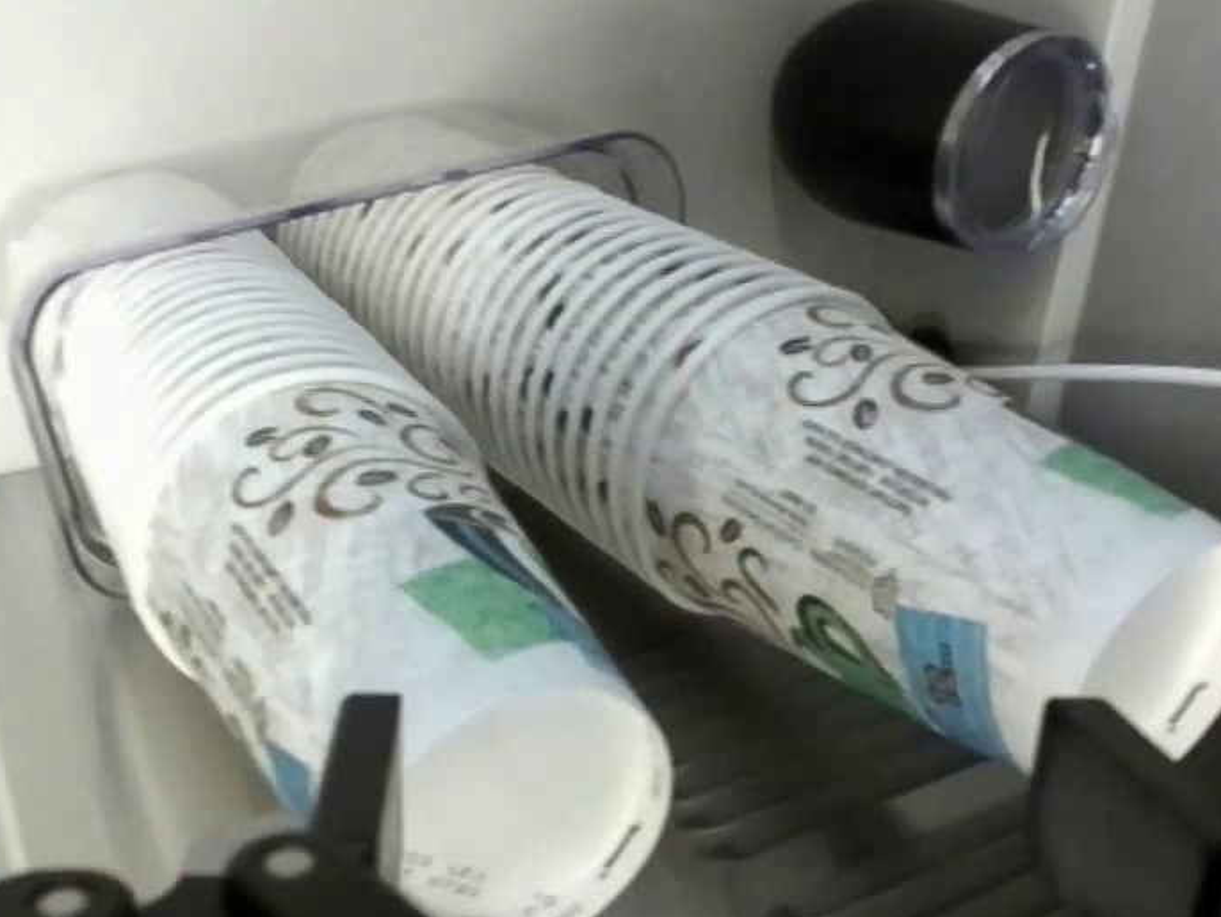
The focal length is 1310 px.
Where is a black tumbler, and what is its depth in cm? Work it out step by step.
Position in the image: (935, 123)
Edge pixels: (774, 80), (1102, 162)
Apparent span = sqrt((1102 - 774)**2 + (162 - 80)**2) = 338 px
True span ~ 13.0 cm
Distance = focal length * true span / apparent span = 1310 * 13.0 / 338 = 50.4 cm
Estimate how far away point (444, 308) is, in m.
0.382
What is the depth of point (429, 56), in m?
0.468
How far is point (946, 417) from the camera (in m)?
0.270
